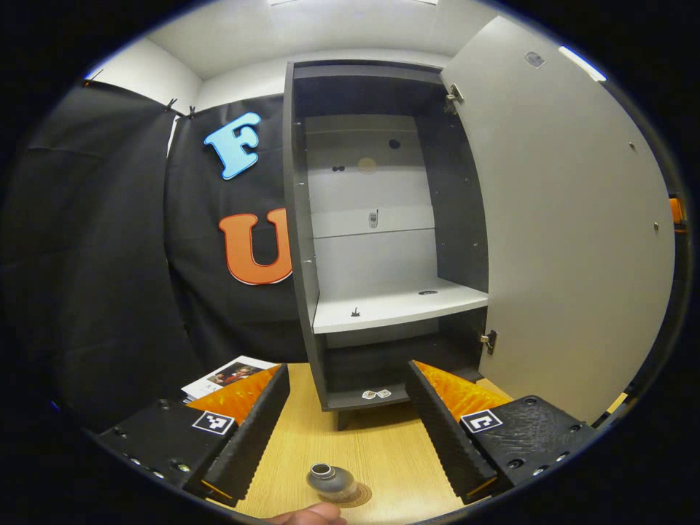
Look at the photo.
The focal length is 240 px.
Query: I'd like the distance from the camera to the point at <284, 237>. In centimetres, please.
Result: 78.0 cm
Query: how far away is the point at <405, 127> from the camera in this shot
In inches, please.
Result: 23.6 in
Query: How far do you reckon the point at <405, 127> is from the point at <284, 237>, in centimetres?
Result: 58.1 cm
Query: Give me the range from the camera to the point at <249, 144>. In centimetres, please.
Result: 77.2 cm
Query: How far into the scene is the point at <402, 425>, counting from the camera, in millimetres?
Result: 411 mm
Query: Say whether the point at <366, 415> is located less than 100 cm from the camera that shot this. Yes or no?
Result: yes
